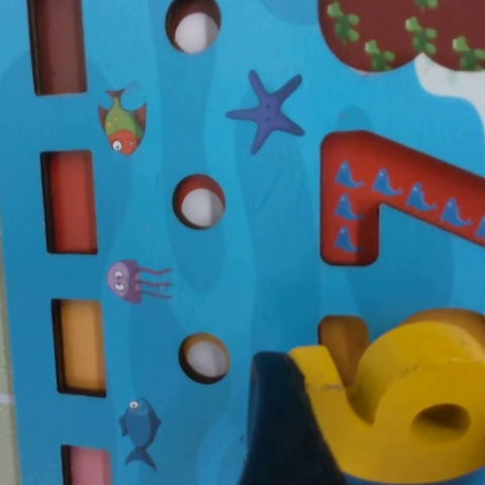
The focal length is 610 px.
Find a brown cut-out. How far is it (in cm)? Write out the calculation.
Position in the image: (55, 19)
Edge pixels: (32, 48), (83, 44)
Size in the image = sqrt((83 - 32)^2 + (48 - 44)^2) = 51 px
Actual size: about 1.3 cm
Distance from the camera = focal length * actual size / size in the image = 610 * 1.3 / 51 = 15.5 cm
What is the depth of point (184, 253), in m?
0.139
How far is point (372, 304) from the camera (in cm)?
12.7
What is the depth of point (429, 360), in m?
0.107
